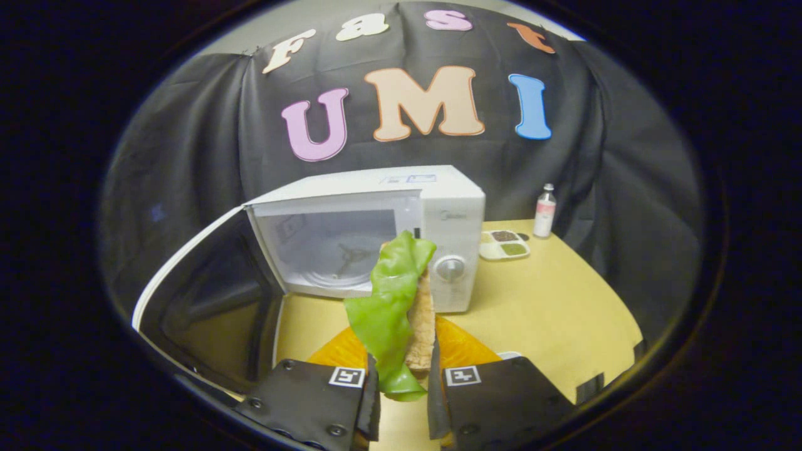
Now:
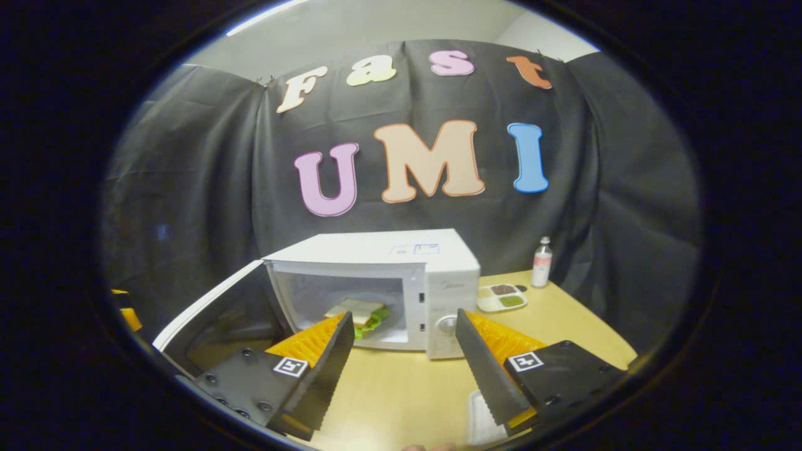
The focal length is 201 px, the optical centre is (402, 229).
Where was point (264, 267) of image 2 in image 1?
[244, 213]
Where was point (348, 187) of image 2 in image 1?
[338, 130]
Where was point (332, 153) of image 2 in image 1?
[320, 99]
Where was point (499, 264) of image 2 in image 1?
[500, 209]
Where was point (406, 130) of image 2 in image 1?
[399, 73]
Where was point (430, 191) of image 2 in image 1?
[425, 130]
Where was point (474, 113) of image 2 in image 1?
[473, 62]
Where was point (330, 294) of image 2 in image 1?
[320, 242]
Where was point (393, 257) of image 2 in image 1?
[383, 187]
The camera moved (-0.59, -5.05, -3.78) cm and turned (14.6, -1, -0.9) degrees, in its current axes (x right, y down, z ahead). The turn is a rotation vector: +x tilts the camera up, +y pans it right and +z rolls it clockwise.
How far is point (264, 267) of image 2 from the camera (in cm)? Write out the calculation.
Same point in image 1: (244, 213)
Lens distortion: too large to triangulate
Depth: about 33.6 cm
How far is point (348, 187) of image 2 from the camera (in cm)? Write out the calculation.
Same point in image 1: (338, 130)
Lens distortion: too large to triangulate
Depth: about 71.8 cm
